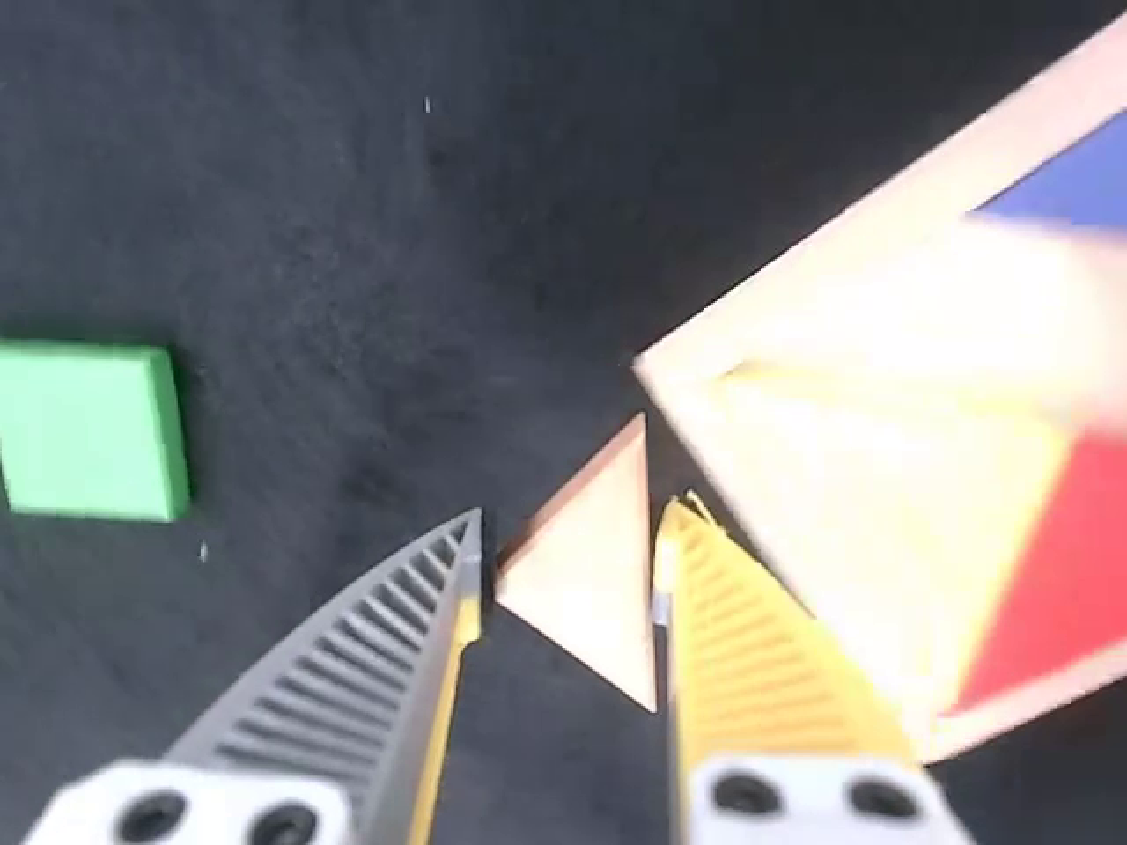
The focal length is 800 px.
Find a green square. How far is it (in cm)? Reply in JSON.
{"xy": [88, 432], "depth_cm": 15.7}
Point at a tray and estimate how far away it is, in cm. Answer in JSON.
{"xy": [846, 231], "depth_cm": 14.5}
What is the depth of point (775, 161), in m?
0.140
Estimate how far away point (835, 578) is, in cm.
17.2
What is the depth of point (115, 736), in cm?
19.8
